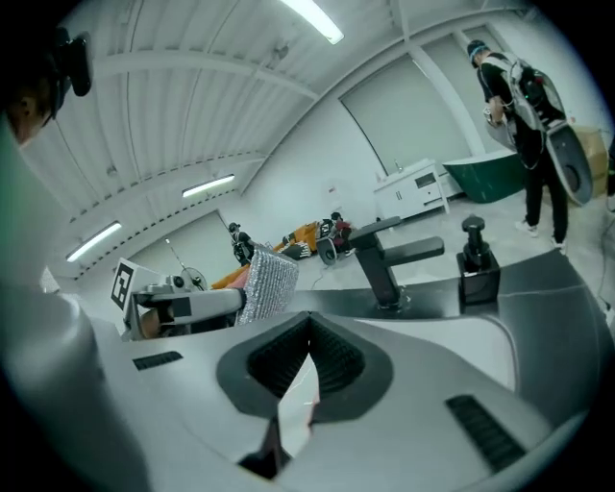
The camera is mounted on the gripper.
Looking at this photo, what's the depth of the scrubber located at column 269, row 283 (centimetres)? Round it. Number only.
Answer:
16
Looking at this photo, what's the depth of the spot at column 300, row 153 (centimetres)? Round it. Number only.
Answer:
287
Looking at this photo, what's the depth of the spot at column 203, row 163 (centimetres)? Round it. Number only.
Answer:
216
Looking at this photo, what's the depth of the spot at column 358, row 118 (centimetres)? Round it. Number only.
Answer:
203
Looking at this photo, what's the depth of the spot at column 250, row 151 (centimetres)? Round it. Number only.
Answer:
286
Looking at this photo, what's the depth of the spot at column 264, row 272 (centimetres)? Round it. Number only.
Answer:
15
